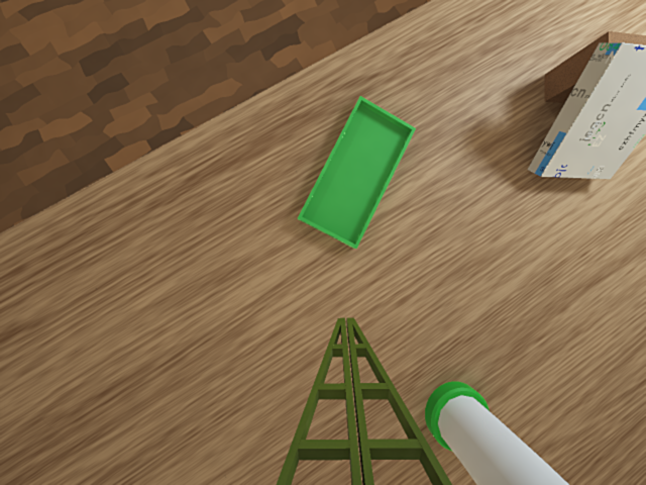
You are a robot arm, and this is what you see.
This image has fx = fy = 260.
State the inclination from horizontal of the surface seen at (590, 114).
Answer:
38 degrees
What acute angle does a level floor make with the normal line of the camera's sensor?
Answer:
83 degrees
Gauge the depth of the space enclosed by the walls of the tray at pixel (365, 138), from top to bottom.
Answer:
1 centimetre
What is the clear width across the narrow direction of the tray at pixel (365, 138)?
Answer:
8 centimetres
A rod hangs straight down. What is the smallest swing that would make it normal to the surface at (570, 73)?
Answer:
90 degrees
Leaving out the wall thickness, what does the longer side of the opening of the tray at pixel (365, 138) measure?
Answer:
18 centimetres
